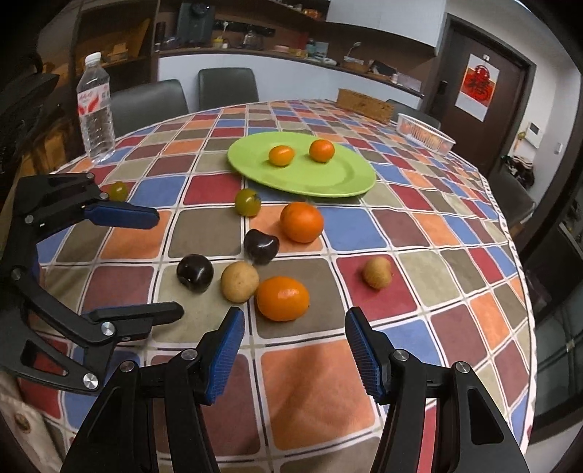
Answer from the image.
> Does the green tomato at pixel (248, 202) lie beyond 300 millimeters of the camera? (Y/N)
N.
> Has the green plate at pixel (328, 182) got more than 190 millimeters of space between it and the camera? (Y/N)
Y.
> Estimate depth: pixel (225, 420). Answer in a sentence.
Relative to the camera, pixel (225, 420) sits at a depth of 101 millimeters.
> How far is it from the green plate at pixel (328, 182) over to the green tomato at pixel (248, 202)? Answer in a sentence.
As the crow flies, the green plate at pixel (328, 182) to the green tomato at pixel (248, 202) is 131 millimeters.
